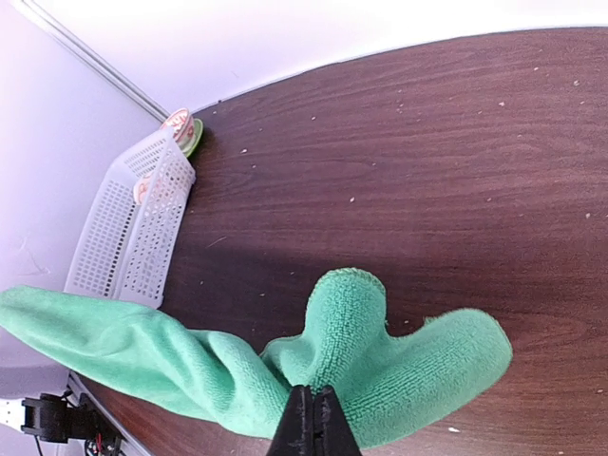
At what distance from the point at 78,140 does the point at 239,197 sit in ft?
1.652

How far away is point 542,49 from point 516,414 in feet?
1.471

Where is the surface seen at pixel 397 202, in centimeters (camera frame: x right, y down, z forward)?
(9.8, -2.6, 34.8)

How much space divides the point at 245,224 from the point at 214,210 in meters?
0.087

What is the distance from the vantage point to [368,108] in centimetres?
43.6

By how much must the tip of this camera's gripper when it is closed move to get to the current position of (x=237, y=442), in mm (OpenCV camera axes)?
(-84, 198, 220)

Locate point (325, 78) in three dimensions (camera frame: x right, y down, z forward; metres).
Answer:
(0.029, -0.257, 0.521)

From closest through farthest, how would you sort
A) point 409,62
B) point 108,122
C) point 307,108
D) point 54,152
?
point 409,62, point 307,108, point 54,152, point 108,122

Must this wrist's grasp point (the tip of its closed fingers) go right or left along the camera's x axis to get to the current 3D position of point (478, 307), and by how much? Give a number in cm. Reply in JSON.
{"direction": "right", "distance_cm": 15.2}

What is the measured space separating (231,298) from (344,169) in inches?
8.86

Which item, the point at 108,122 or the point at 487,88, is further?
the point at 108,122

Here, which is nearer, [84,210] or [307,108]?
[307,108]

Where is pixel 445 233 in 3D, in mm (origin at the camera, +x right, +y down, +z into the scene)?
(137, 7, 305)

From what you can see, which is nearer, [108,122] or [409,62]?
[409,62]

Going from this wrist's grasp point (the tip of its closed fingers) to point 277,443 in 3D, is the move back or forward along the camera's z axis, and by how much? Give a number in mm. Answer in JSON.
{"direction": "back", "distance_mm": 31}

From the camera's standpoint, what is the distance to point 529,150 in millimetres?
287

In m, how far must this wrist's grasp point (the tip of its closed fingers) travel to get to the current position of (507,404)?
0.222

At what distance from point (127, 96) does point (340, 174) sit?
0.697 m

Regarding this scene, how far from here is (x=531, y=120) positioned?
29.7 cm

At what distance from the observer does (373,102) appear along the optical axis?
436 millimetres

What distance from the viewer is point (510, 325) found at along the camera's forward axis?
235mm

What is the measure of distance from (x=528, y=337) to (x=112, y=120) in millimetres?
936

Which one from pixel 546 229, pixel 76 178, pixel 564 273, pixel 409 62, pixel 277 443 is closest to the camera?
pixel 277 443

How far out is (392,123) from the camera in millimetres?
402

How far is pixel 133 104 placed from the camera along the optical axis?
760mm

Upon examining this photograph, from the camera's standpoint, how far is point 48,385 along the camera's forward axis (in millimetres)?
527

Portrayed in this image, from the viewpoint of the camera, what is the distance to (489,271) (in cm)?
26.5
